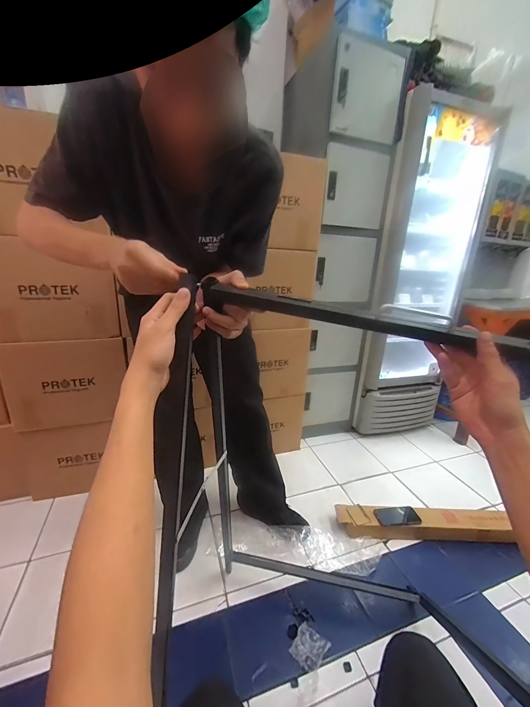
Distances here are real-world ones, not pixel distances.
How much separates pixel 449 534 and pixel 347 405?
71.8cm

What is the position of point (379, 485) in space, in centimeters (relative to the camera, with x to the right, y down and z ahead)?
(53.5, 61.7, 138.7)

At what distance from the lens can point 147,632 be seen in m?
0.242

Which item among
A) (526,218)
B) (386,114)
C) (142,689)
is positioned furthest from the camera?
(526,218)

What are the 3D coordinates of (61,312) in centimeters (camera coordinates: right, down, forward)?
(-71.9, -14.5, 104.6)

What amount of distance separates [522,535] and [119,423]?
1.574ft

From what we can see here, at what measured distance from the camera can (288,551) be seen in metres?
1.035

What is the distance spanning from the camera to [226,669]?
74.9 centimetres

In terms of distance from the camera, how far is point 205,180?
1.944ft

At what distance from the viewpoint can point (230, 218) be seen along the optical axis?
631mm

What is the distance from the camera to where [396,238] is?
1372 mm

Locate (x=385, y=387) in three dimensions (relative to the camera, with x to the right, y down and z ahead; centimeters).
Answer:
(67.1, 18.9, 165.2)

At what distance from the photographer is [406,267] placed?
1629 millimetres

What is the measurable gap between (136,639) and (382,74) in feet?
5.633

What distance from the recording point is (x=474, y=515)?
1257 millimetres

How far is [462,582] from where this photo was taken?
3.394 ft

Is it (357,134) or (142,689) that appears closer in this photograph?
(142,689)

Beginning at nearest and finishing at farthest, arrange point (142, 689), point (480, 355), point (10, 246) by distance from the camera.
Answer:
1. point (142, 689)
2. point (480, 355)
3. point (10, 246)

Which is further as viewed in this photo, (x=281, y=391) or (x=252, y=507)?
(x=281, y=391)

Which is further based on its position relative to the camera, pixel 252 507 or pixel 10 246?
pixel 252 507

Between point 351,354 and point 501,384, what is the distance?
1219 mm

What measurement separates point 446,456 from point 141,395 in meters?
1.824

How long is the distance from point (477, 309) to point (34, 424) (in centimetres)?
218.4
